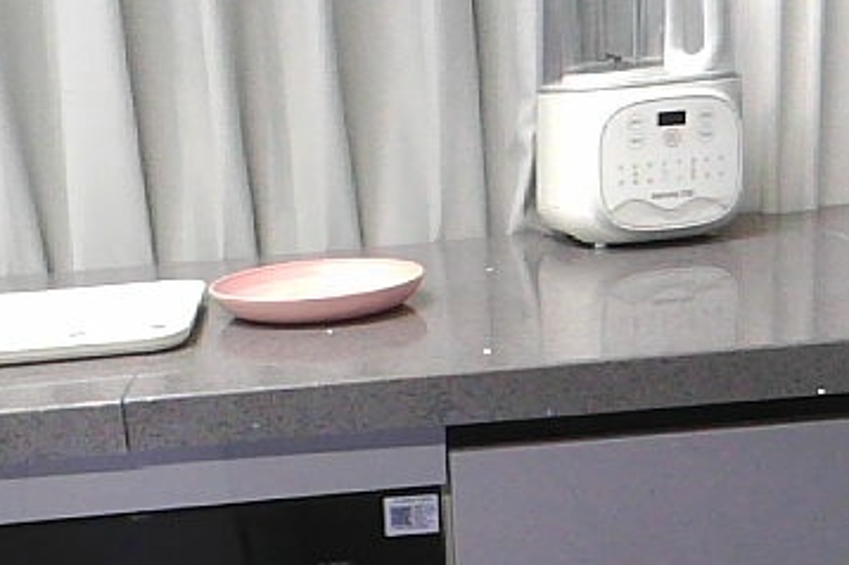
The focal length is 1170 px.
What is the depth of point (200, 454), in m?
0.856
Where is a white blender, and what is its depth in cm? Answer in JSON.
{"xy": [641, 96], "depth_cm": 120.8}
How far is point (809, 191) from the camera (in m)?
1.433
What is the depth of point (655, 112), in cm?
120.9
